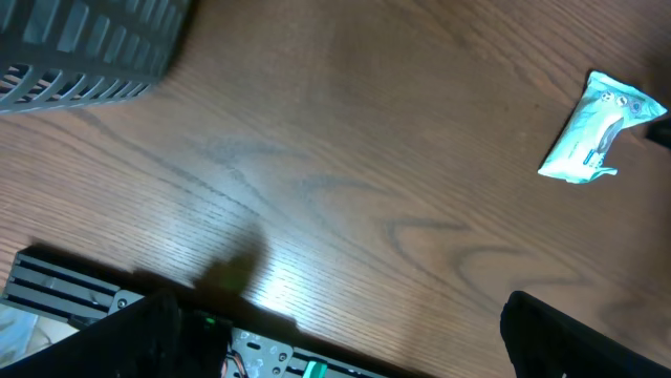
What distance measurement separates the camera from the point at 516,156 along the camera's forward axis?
409mm

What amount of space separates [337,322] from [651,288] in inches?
17.19

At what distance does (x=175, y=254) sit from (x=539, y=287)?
45.6cm

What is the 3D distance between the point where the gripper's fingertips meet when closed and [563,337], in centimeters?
5.4

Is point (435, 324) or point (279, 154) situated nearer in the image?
point (279, 154)

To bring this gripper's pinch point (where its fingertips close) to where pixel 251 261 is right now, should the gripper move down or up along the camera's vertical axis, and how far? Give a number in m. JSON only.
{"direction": "down", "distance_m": 0.050}

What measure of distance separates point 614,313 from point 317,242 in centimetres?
42.7

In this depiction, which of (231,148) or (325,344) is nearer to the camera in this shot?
(231,148)

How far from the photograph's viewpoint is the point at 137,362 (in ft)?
0.27

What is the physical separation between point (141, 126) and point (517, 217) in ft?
1.47

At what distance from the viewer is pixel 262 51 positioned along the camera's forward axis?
0.35 m

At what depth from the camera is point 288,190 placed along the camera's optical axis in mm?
384

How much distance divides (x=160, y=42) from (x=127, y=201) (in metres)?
0.17

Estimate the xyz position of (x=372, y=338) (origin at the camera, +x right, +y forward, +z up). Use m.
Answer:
(0.045, 0.430, -0.189)

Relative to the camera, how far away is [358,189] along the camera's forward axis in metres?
0.39

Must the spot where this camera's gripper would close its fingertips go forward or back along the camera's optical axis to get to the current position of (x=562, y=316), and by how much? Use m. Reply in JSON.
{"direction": "back", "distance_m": 0.019}

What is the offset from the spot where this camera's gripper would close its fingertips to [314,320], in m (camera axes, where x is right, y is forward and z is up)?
(-0.028, 0.321, -0.127)

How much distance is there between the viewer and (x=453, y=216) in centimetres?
41.3

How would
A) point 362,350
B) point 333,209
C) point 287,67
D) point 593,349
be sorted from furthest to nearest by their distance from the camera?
1. point 362,350
2. point 333,209
3. point 287,67
4. point 593,349

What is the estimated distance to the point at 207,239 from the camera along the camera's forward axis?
38.4 cm

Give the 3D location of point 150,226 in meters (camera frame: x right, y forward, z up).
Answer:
(-0.206, 0.373, -0.040)

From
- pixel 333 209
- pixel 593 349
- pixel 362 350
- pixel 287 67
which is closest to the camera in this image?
pixel 593 349

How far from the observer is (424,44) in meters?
0.37

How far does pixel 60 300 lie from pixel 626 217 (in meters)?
0.68

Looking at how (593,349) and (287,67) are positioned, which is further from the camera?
(287,67)

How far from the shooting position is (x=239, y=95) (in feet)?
1.18

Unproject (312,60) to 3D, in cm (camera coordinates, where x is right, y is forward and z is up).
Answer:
(-2.6, 36.2, 13.8)
